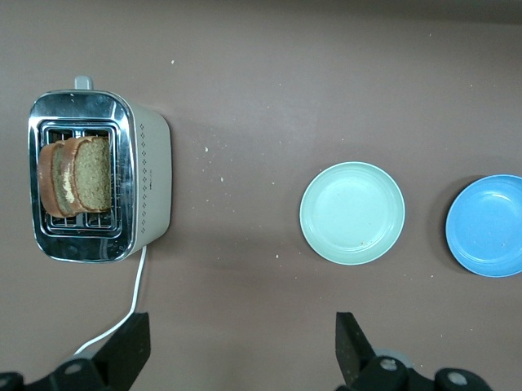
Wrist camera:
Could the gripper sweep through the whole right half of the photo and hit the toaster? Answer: No.
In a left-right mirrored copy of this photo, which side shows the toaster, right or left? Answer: Right.
